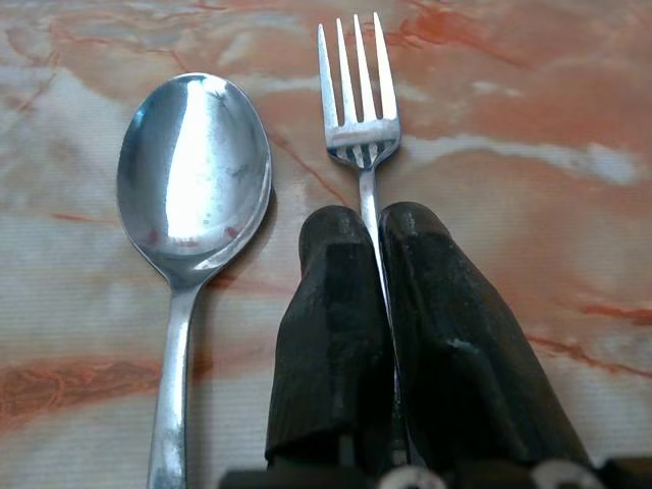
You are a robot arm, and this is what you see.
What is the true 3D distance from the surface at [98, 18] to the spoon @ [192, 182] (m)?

about 0.115 meters

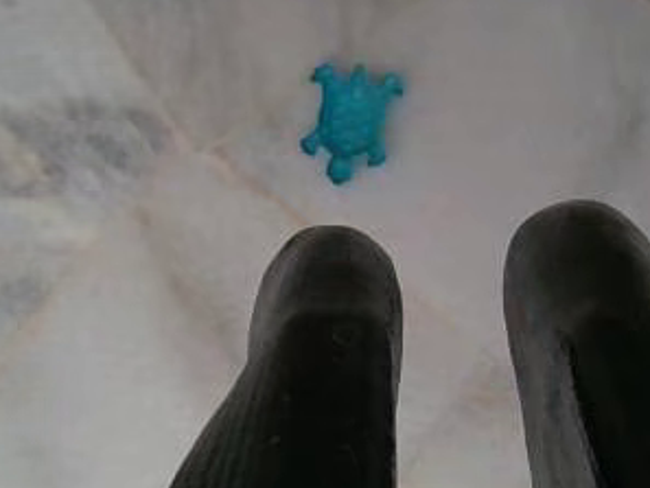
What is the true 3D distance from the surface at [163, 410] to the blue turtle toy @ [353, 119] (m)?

about 0.264 meters

